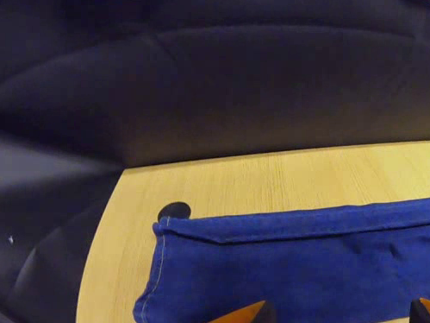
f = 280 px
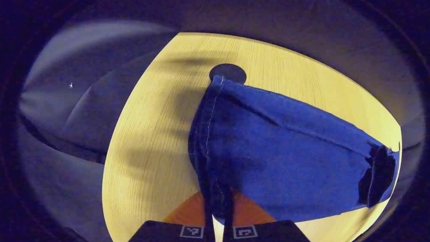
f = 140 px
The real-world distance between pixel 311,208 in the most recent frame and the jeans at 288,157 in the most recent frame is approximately 9.2 centimeters.
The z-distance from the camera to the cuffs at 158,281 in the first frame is 30.4 centimeters.
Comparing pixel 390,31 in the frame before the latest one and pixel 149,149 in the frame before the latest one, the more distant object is pixel 149,149 in the frame before the latest one.
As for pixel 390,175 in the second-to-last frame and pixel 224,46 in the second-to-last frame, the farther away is pixel 390,175 in the second-to-last frame.
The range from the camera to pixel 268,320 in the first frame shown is 12.7 centimeters.
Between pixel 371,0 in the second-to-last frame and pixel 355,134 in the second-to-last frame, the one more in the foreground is pixel 371,0 in the second-to-last frame.
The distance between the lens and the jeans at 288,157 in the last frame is 14.4 centimeters.
